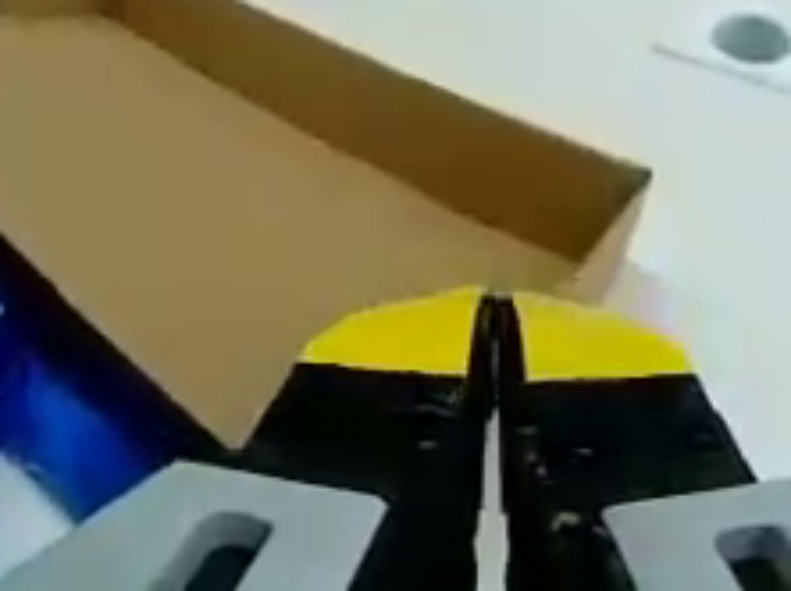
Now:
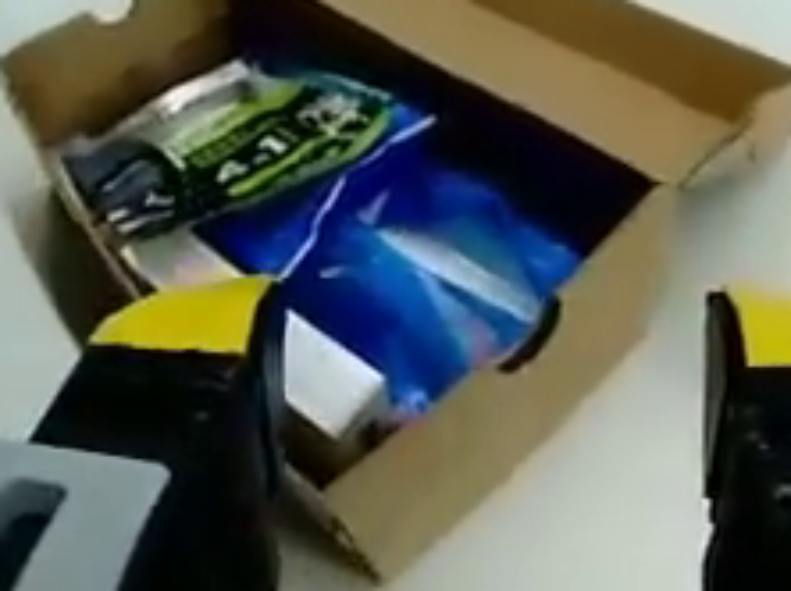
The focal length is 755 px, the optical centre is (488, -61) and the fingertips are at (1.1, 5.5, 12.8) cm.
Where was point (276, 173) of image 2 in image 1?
out of view
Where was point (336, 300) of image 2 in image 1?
out of view
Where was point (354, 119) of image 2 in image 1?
out of view
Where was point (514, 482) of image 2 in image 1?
out of view
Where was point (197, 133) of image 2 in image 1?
out of view
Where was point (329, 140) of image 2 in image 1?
out of view
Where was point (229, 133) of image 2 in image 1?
out of view
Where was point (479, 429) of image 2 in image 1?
out of view
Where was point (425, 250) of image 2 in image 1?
[7, 505]
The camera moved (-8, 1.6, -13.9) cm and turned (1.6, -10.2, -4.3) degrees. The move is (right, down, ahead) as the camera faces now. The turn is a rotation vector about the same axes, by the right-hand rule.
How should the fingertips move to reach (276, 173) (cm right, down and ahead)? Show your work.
Match in image 1: out of view, so can't triangulate
Depth by eye ≈ 28.6 cm
Right of the camera ≈ -8.5 cm
Down from the camera ≈ 9.4 cm
Offset = (right, down, depth) - fingertips = (-8.5, 9.4, 28.6) - (1.1, 5.5, 12.8) = (-9.6, 3.9, 15.8) cm
Would closing now pinch that exact spot? no
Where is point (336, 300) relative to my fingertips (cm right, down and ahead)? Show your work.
Match in image 1: out of view, so can't triangulate
Depth by eye ≈ 24.1 cm
Right of the camera ≈ -5.3 cm
Down from the camera ≈ 12.7 cm
Offset = (right, down, depth) - fingertips = (-5.3, 12.7, 24.1) - (1.1, 5.5, 12.8) = (-6.4, 7.2, 11.3) cm
Would closing now pinch that exact spot? no
